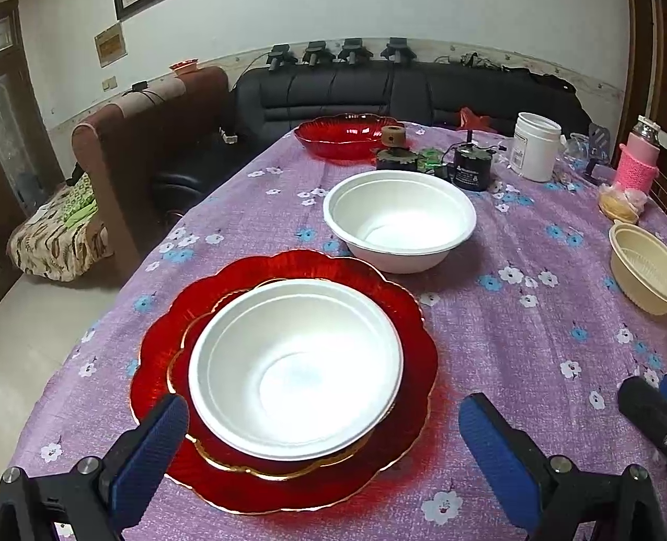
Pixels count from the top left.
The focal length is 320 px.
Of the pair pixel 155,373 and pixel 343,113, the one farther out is pixel 343,113.
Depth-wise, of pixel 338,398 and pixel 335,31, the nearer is pixel 338,398.
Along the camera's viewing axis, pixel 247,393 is 0.206 m out.
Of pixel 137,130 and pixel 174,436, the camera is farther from pixel 137,130.
